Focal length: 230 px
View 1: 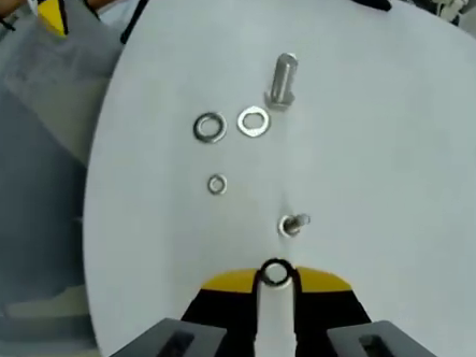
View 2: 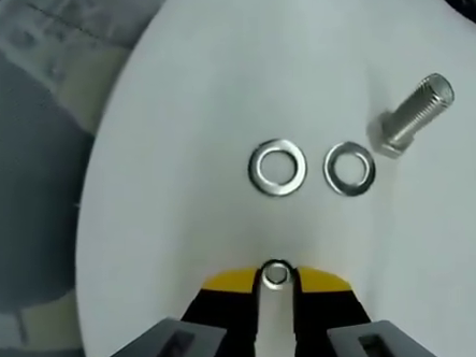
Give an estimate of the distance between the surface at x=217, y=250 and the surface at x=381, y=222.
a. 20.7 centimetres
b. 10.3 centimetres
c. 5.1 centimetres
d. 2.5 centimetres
b
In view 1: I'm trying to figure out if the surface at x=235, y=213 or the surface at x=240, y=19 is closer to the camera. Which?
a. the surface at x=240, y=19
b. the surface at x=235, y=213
b
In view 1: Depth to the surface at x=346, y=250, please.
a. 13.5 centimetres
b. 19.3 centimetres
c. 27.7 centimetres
b
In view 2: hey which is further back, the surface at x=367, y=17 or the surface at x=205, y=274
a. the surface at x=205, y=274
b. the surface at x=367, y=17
b
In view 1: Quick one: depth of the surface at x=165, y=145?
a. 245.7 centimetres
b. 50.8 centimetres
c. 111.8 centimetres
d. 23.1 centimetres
d
